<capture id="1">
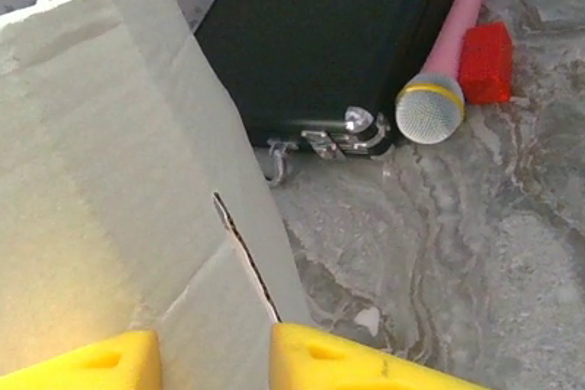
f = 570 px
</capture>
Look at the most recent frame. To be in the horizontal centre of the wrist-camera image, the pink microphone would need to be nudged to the left.
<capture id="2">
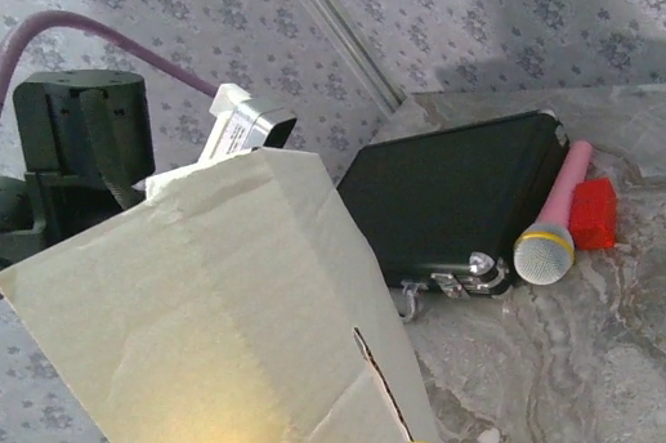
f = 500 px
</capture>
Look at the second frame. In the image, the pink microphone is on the right.
